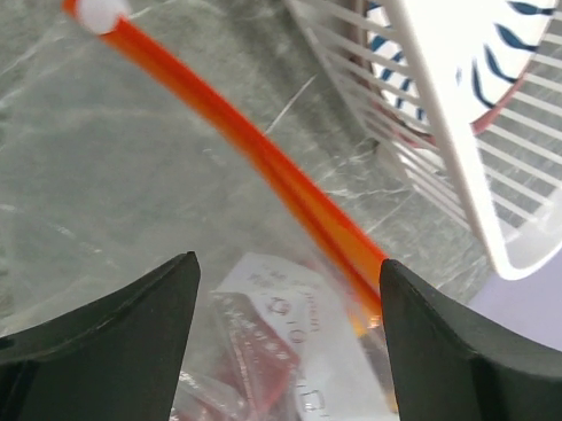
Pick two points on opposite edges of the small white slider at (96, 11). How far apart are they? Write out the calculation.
Actual size ≈ 3.0 cm
Edges: (75, 11), (131, 11)
Apparent size = 131 - 75 = 56 px
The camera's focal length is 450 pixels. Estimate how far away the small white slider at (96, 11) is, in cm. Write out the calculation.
Distance = focal length · actual size / apparent size = 450 · 3.0 / 56 = 24.1 cm
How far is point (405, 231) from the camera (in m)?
0.535
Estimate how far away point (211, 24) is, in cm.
27.3
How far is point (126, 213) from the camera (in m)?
0.303
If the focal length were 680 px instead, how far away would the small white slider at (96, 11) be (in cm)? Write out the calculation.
Distance = focal length · actual size / apparent size = 680 · 3.0 / 56 = 36.4 cm
